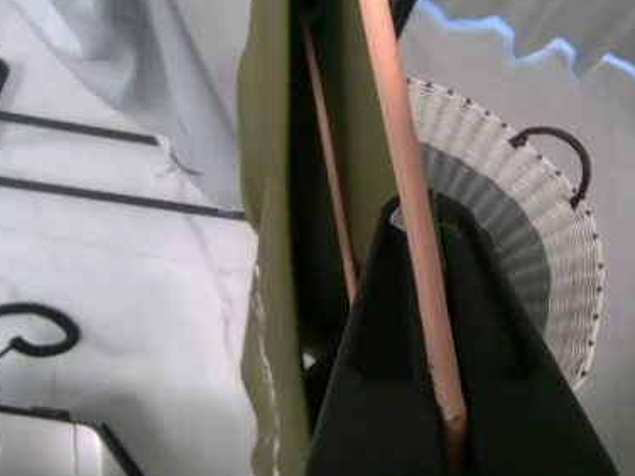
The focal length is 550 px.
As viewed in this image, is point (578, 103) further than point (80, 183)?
Yes

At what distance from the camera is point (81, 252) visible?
1.156 m

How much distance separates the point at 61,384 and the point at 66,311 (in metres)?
0.137

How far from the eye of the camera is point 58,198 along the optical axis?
1181 mm

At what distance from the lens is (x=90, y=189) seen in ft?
3.919

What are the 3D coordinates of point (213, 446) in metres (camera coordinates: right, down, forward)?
(-0.196, 0.399, 1.083)

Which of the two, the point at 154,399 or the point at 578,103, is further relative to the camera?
the point at 578,103

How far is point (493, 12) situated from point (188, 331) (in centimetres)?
113.8

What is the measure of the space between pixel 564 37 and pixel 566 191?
831 mm

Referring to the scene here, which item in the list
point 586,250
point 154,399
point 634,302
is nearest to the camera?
point 586,250

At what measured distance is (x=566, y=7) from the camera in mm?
1296

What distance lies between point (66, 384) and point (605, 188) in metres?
1.353

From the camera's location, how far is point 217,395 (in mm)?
1112

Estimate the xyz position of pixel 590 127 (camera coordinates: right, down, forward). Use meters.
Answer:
(0.770, -0.314, 1.457)

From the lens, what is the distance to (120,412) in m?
1.076

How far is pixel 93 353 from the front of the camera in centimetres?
110.1

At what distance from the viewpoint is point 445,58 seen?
1.441m

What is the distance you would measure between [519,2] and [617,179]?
550 millimetres

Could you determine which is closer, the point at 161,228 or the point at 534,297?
the point at 534,297

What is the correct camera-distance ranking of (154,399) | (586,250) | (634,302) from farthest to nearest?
(634,302), (154,399), (586,250)

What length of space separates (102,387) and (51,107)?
61.1 cm

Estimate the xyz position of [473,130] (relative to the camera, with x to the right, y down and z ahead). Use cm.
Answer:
(26.5, -18.3, 89.8)

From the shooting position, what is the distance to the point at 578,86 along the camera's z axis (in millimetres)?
1490
